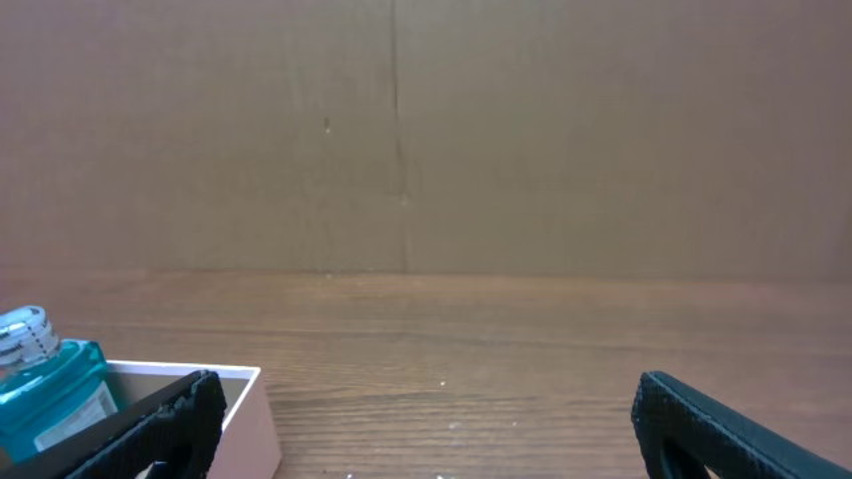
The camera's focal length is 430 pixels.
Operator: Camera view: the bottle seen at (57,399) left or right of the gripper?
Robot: Looks like left.
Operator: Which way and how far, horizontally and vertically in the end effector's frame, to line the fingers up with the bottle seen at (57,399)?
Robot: Go 25.3 centimetres left and 15.3 centimetres down.
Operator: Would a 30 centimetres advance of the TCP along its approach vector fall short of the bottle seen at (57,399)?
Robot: nope
